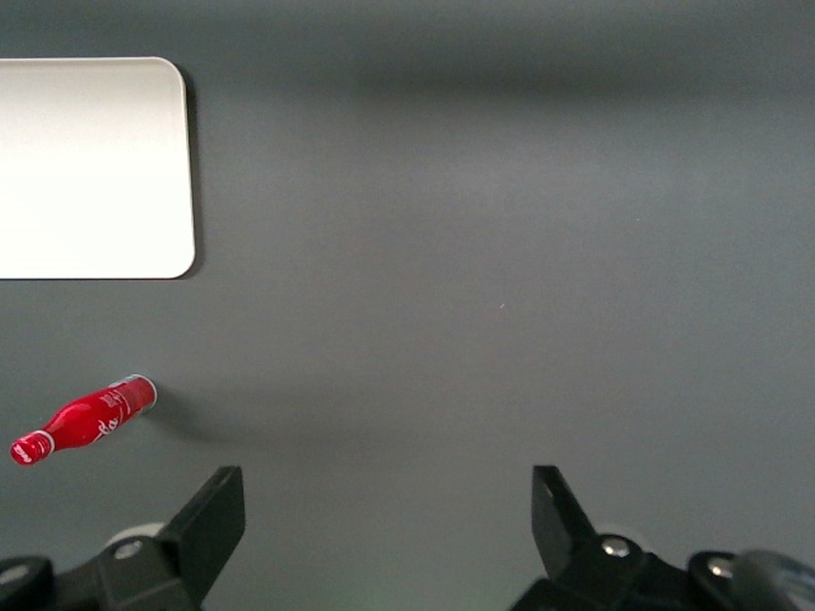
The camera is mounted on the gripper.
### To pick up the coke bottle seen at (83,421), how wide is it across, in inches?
2.0

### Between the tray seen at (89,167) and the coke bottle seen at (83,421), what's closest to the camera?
coke bottle

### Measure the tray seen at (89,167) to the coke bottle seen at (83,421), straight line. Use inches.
12.5

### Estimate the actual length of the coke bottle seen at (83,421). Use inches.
7.2

